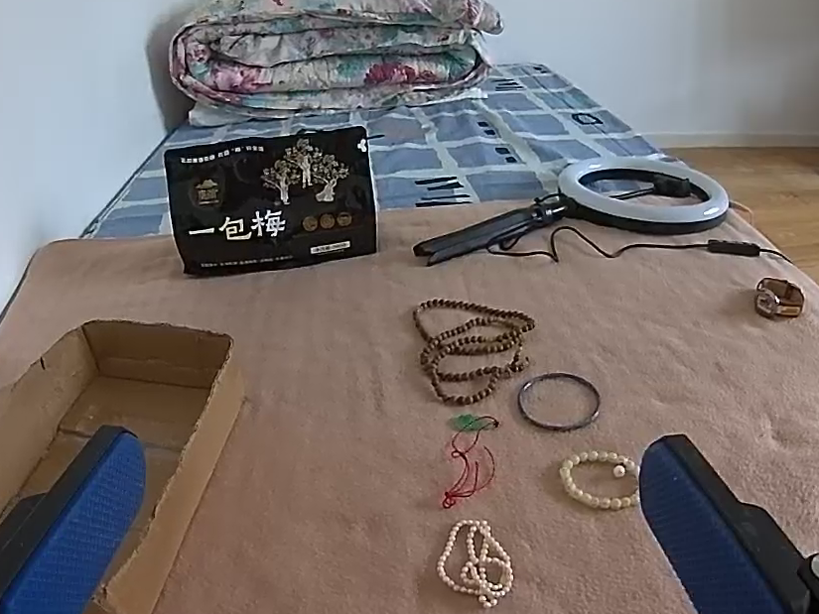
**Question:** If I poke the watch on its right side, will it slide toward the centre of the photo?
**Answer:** Yes

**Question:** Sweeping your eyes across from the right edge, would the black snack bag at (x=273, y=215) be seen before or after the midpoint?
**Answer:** After

